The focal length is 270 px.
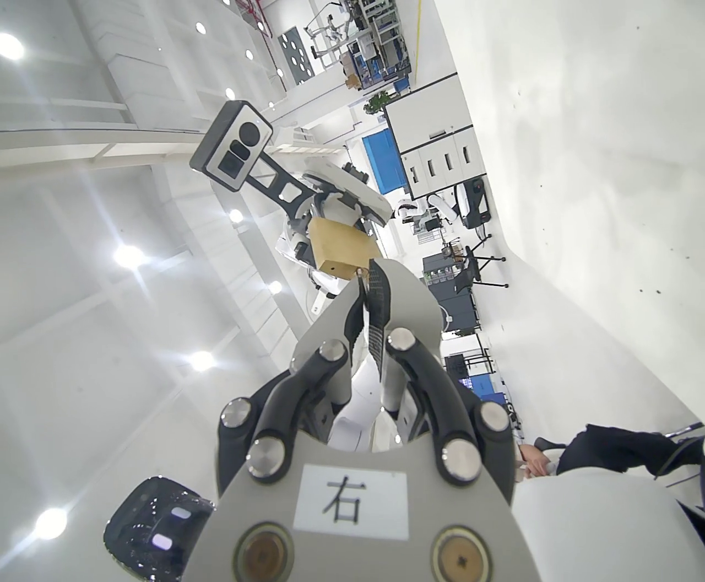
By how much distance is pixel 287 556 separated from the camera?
4.6cm

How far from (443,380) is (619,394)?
95.95 inches

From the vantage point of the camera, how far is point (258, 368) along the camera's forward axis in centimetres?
426.5

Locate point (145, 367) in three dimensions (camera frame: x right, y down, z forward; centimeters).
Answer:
(-261.6, 103.6, 304.1)

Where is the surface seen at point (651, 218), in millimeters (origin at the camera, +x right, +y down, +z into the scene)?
(179, -40, 153)

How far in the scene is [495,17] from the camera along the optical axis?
24.5 cm

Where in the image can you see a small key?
[359,274]

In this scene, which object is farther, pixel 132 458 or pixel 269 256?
pixel 269 256

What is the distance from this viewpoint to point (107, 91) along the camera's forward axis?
8.986 feet

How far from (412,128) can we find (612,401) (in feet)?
7.574

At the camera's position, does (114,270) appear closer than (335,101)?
Yes

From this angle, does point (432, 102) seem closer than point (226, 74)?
Yes

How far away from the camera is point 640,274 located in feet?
0.598

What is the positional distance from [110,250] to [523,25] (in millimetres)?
4056

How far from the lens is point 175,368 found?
3.329m

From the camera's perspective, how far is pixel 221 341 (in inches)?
151.35

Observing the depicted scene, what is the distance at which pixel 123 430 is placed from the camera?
2725 millimetres

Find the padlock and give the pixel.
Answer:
(339, 248)

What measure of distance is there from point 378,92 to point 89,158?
4.534 meters
